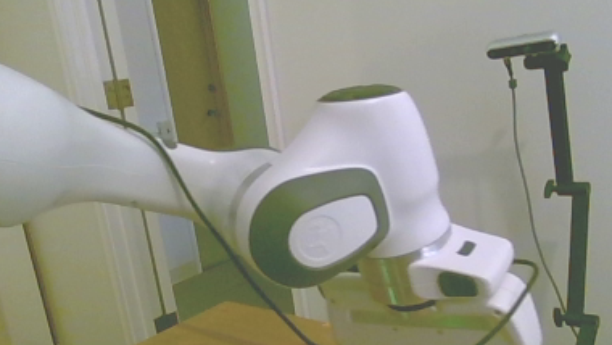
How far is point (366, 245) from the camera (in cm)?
47.4
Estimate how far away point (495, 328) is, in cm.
52.7
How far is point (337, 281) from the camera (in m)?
0.61
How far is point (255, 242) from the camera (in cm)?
45.8
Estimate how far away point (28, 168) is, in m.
0.37
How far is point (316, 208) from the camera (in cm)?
45.0
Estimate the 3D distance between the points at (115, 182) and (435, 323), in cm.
29.5
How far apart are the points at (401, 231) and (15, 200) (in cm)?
27.9
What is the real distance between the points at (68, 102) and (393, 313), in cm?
32.7
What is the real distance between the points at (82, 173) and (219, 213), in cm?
11.6
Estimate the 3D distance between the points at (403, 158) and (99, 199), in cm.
24.0
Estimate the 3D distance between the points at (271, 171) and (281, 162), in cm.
1.1
